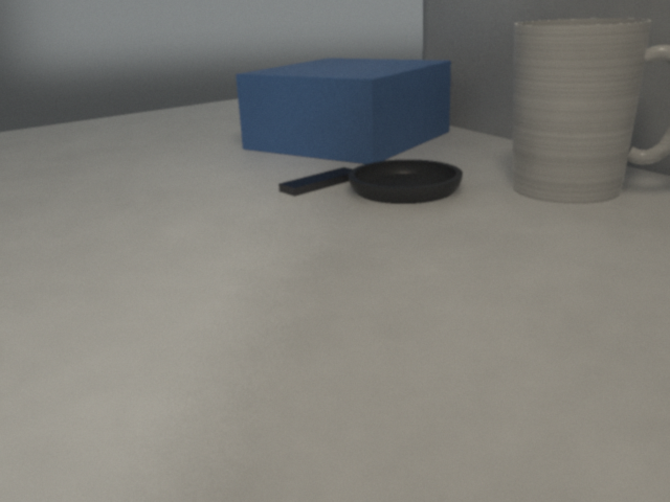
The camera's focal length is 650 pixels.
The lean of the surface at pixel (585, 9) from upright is 0°.
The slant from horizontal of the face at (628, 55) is 88°.
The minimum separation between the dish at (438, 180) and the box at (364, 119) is 37 mm.
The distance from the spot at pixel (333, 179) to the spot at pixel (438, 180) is 81 mm.
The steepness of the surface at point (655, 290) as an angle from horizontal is 0°.
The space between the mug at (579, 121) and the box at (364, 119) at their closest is 123 mm.
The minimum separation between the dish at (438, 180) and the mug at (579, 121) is 37 mm.
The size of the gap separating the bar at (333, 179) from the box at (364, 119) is 36 mm.
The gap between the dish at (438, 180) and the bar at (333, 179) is 7 mm.
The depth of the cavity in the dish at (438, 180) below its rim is 10 mm.
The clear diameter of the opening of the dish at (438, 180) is 76 mm.
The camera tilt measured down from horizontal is 21°.
